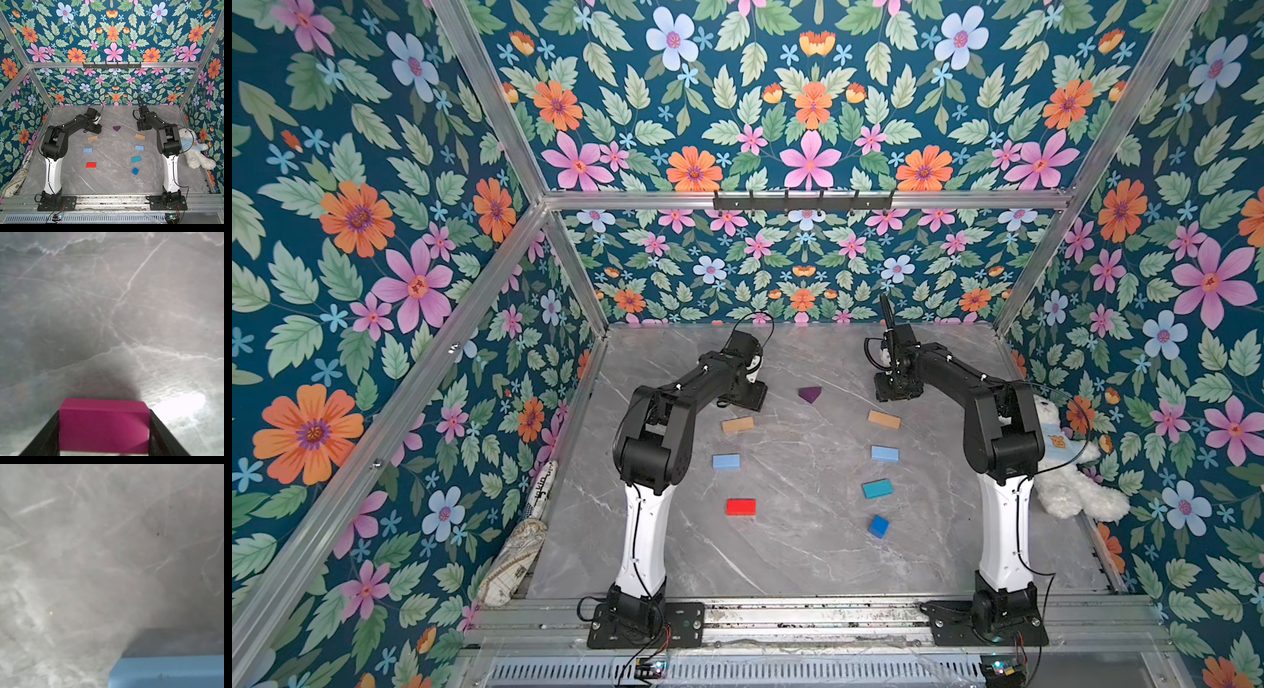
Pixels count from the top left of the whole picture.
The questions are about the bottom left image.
From the lens, point <183, 686> is about 75 mm away.
The real-world distance between point <63, 542> and point <213, 469> is approximately 60 mm.
Point <222, 522> lies at roughly 85 mm from the camera.
From where the picture was taken, point <81, 641> is about 100 mm away.
The range from the camera to point <213, 469> is 85 mm.
From the lens, point <67, 597> is about 100 mm away.
From where the picture was taken, point <63, 542> is about 99 mm away.
